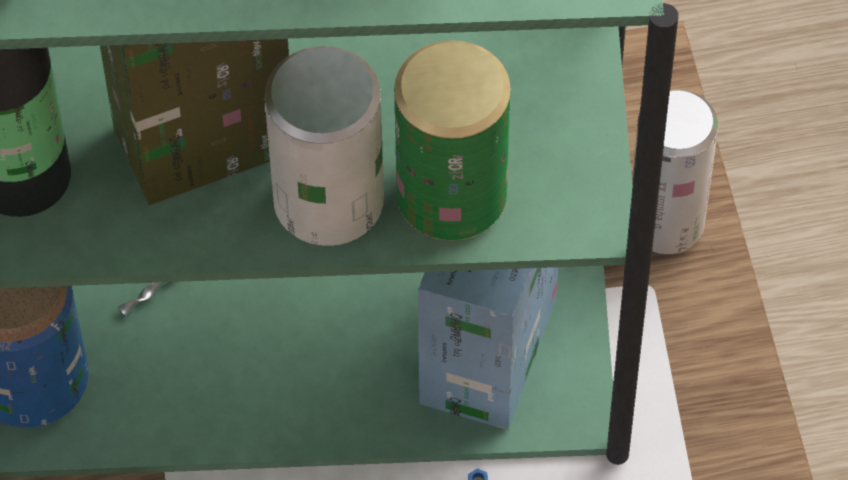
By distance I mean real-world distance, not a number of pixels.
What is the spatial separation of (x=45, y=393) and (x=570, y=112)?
40.3 cm

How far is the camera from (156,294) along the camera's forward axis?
7.048ft

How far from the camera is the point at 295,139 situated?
1777 millimetres

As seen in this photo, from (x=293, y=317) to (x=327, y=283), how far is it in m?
0.035

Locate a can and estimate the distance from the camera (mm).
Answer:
[452,139], 1777 mm

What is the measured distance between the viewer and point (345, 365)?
2119 millimetres

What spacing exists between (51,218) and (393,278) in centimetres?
33.7

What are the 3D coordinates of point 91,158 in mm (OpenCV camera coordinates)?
(-201, -49, 1909)

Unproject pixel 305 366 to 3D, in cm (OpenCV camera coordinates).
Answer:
(-8.0, 8.5, 211.9)

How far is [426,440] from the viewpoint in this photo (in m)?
2.090

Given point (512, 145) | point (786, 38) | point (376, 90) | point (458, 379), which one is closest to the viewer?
point (376, 90)

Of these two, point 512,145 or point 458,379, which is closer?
point 512,145

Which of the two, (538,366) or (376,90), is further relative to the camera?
(538,366)

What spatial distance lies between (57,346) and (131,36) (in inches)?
16.37

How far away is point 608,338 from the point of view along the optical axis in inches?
83.82

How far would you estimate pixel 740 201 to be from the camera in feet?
10.271

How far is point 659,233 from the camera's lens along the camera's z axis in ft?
7.040

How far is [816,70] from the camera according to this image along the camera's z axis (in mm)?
3210
